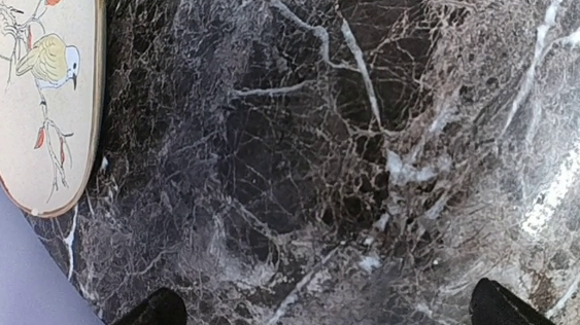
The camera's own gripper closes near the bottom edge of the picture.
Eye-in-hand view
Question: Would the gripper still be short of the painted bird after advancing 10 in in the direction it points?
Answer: no

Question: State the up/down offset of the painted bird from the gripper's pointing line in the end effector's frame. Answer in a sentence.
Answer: You need 2.0 in up.

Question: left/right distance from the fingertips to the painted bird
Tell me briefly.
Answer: Looks like 7.2 in left.

